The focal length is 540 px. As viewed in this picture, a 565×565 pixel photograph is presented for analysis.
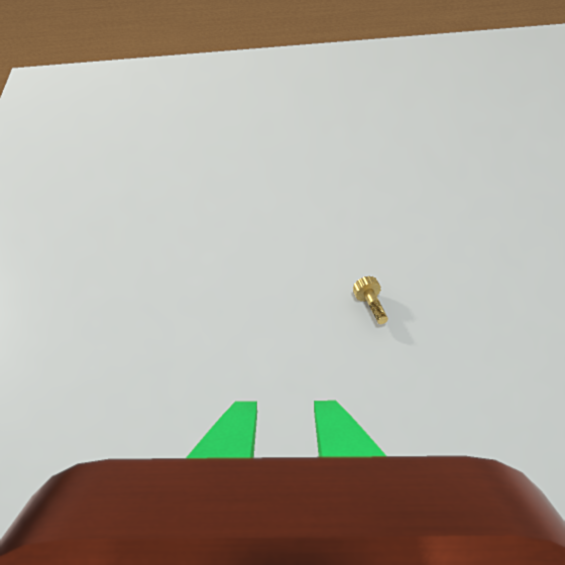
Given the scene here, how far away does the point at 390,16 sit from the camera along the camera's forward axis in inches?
101.05

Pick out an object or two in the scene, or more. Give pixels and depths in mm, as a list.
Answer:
- bolt (369, 295): 380 mm

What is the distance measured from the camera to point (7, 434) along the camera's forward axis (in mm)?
323

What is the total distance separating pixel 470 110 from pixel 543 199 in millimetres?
158

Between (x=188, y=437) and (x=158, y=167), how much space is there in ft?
0.935

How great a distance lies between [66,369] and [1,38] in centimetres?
262.7

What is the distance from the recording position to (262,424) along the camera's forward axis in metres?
0.326

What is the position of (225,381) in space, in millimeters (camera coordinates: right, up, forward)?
(-36, -64, 347)

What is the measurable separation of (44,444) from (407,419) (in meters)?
0.215

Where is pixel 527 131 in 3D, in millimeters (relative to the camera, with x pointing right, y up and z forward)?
(249, 154, 552)

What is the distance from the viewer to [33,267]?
1.382 ft

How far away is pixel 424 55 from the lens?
0.678 meters

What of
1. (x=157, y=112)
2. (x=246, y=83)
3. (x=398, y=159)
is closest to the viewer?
(x=398, y=159)

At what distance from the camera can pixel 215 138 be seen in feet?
1.800

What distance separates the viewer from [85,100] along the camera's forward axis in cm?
60.7

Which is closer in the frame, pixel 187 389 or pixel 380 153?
pixel 187 389

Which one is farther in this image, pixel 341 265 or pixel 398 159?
pixel 398 159

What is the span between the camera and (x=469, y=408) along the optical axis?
13.07 inches
